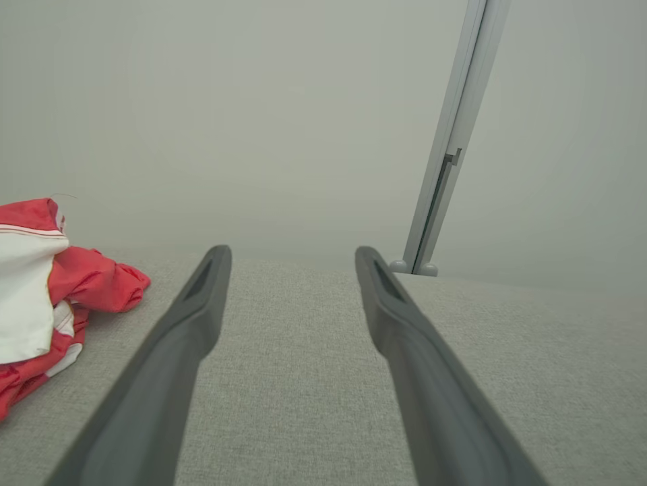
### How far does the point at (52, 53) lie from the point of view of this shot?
About 21.9 inches.

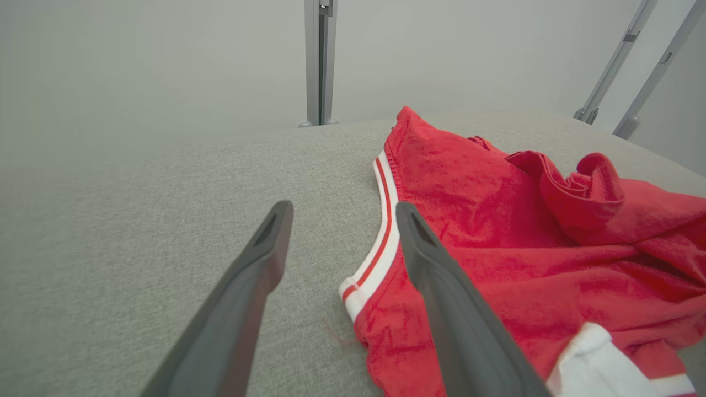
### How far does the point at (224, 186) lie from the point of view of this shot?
About 9.4 inches.

